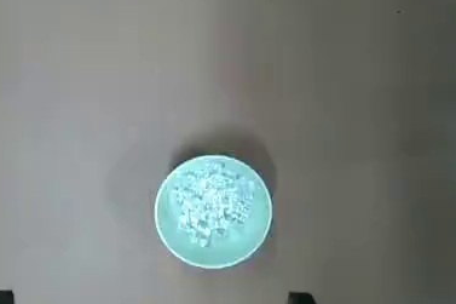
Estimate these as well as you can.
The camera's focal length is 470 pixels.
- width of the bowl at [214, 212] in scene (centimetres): 13.8
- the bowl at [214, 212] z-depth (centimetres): 57.2
